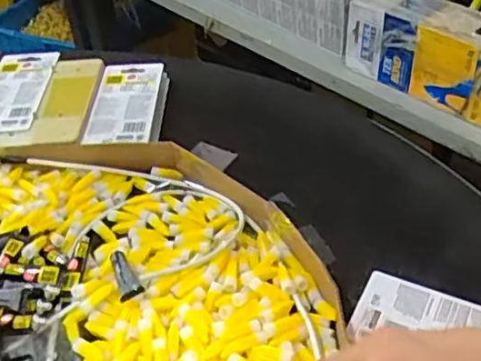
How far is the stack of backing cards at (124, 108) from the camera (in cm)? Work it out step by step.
Opposite edges: (81, 143), (163, 64)
True size: about 13.0 cm
Size in pixels = sqrt((163 - 81)^2 + (143 - 64)^2) = 114 px
Focal length: about 640 px
Distance = focal length * true size / size in pixels = 640 * 13.0 / 114 = 73.0 cm
